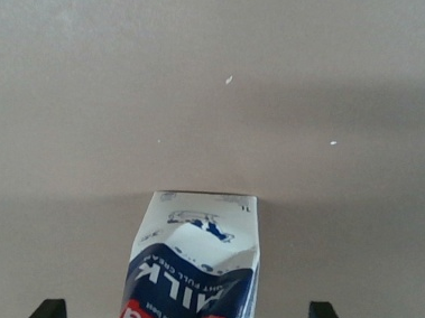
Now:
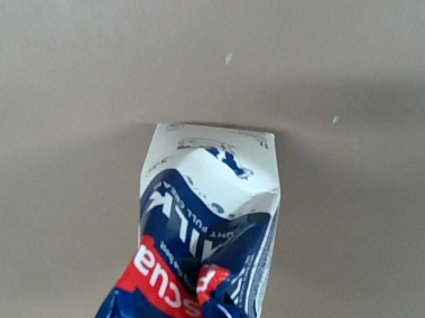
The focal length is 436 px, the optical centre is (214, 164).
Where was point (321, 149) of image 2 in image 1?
[317, 171]
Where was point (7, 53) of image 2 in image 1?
[7, 67]
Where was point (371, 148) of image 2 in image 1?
[367, 172]
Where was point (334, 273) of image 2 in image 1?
[327, 294]
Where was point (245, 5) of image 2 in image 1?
[246, 28]
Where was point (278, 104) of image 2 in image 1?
[276, 126]
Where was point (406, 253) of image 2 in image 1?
[398, 275]
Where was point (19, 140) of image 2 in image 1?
[17, 154]
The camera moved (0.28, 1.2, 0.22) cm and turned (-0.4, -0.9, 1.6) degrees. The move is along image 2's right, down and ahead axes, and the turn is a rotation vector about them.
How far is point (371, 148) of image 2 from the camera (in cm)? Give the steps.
Match in image 1: (367, 172)
Lens distortion: small
Corrected for the turn = (367, 172) rotated by (0.4, 0.9, -1.6) degrees = (375, 165)
Disparity in y = 165 - 148 = 17 px
Pixels from centre = 165 - 164 = 1 px
Depth = (focal length * move down - pixels from centre * move ahead) / disparity = (436 * 1.2 - 1 * 0.22) / 17 = (523.2 - 0.22) / 17 = 522.98 / 17 = 30.8 cm
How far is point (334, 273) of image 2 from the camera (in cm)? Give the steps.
Match in image 1: (327, 294)
Lens distortion: small
Corrected for the turn = (327, 294) rotated by (0.4, 0.9, -1.6) degrees = (338, 288)
Disparity in y = 288 - 273 = 15 px
Pixels from centre = 288 - 164 = 124 px
Depth = (focal length * move down - pixels from centre * move ahead) / disparity = (436 * 1.2 - 124 * 0.22) / 15 = (523.2 - 27.28) / 15 = 495.92 / 15 = 33.1 cm
